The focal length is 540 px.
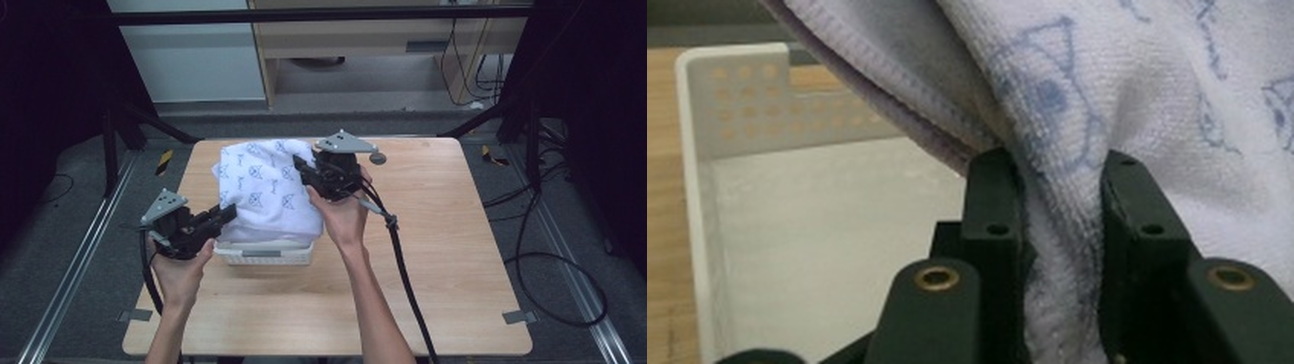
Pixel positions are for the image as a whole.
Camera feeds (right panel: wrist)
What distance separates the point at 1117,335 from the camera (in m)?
0.082

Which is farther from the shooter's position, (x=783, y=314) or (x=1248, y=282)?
(x=783, y=314)

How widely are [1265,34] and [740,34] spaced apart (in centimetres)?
155.0

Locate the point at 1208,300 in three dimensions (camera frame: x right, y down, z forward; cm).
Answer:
(2.9, 1.5, 6.6)

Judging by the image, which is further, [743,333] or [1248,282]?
[743,333]

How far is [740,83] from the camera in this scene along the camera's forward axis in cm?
35.4

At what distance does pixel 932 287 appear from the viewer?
68 mm

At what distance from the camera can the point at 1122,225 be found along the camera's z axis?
0.080 m

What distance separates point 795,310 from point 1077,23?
0.265 metres

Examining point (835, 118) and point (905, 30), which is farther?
point (835, 118)

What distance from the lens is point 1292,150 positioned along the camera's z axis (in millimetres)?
162

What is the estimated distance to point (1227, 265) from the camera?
0.072 m

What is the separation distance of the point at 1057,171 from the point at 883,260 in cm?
27.2

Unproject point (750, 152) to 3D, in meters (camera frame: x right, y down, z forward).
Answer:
(-0.154, -0.021, 0.388)

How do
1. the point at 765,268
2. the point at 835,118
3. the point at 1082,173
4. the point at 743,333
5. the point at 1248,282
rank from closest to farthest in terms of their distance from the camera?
the point at 1248,282
the point at 1082,173
the point at 743,333
the point at 765,268
the point at 835,118

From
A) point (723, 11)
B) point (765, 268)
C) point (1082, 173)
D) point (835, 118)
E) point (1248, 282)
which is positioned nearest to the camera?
point (1248, 282)

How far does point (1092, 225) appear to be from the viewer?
0.091 meters

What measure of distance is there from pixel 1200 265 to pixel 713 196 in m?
0.333

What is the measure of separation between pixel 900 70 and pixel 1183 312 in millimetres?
65

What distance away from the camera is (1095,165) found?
93 millimetres

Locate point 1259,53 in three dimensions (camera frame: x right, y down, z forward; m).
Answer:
(0.090, -0.040, 0.162)

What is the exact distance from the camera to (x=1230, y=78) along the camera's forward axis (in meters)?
0.158

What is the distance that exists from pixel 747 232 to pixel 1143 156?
0.286 m
